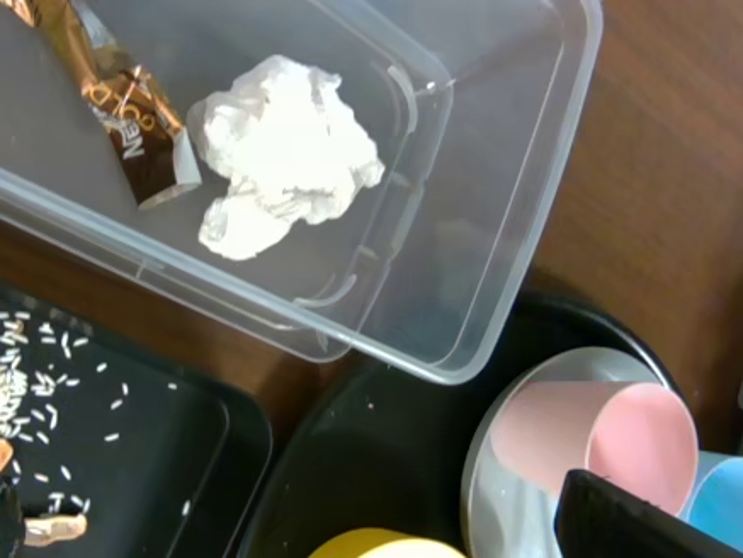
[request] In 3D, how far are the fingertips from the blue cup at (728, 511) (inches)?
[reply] 13.6 inches.
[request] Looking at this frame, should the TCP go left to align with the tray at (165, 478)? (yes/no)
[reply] Yes.
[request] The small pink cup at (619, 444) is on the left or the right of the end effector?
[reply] Right.
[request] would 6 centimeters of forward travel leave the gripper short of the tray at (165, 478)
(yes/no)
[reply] Yes.
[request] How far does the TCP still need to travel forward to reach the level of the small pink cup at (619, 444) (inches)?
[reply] 6.5 inches.
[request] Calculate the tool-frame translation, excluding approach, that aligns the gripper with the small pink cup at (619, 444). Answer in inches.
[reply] Right by 7.1 inches; down by 5.0 inches.
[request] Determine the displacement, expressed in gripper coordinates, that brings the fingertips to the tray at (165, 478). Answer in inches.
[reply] Left by 2.5 inches; down by 5.0 inches; forward by 5.5 inches.
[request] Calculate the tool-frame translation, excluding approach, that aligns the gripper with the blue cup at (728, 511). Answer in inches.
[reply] Right by 9.9 inches; down by 6.8 inches.
